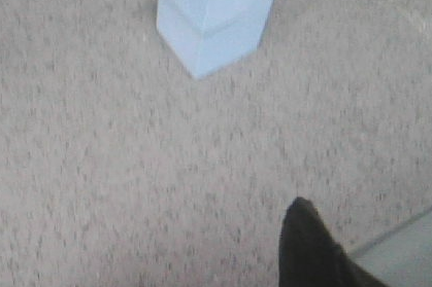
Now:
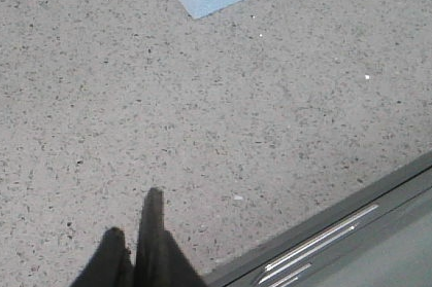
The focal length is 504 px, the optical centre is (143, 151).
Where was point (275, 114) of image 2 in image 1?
[272, 175]
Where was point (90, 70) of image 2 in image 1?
[95, 133]
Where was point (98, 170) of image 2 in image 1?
[103, 234]
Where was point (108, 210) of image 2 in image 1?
[114, 275]
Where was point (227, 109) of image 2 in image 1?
[226, 170]
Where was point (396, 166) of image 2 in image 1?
[388, 227]
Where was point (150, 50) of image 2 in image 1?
[152, 112]
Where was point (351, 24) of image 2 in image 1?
[347, 79]
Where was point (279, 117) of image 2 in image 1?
[276, 178]
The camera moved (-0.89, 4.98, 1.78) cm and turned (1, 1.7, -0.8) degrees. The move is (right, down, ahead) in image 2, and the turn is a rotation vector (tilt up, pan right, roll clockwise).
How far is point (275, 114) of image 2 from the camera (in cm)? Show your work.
In image 1: (272, 175)
Lens distortion: small
With the camera's turn undone = (272, 175) rotated by (-1, -1.7, 0.8) degrees = (256, 185)
Parallax in y = 185 - 114 = 71 px
Pixels from centre = 185 - 151 = 34 px
Depth = (focal length · move down - pixels from centre · move ahead) / parallax = (504 · 4.98 - 34 · 1.78) / 71 = (2509.92 - 60.52) / 71 = 2449.4 / 71 = 34.5 cm
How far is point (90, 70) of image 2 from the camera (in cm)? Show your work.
In image 1: (95, 133)
Lens distortion: small
With the camera's turn undone = (95, 133) rotated by (-1, -1.7, 0.8) degrees = (80, 141)
Parallax in y = 141 - 70 = 71 px
Pixels from centre = 141 - 151 = -10 px
Depth = (focal length · move down - pixels from centre · move ahead) / parallax = (504 · 4.98 - (-10) · 1.78) / 71 = (2509.92 - (-17.8)) / 71 = 2527.72 / 71 = 35.6 cm
